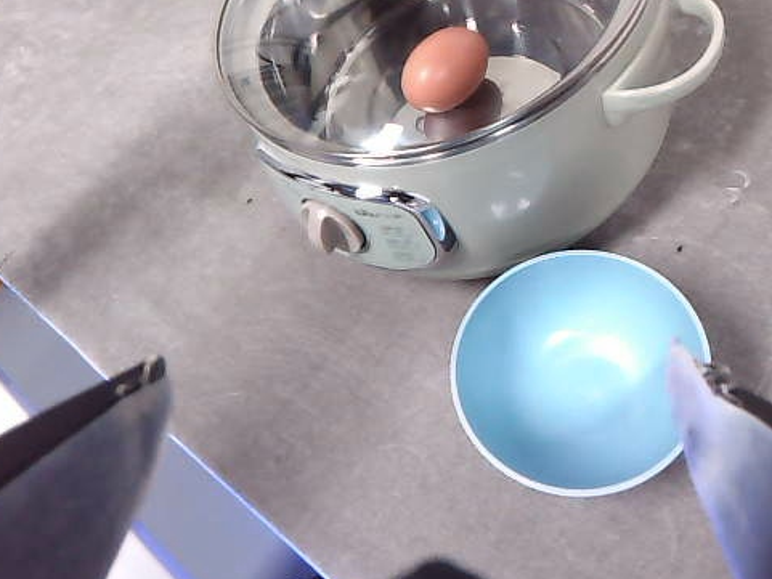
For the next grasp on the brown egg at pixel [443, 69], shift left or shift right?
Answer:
Should be right.
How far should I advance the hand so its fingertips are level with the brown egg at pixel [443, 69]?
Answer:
Estimated 31.0 cm.
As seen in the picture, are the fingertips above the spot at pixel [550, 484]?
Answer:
Yes.
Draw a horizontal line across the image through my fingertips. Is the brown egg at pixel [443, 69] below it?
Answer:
No.
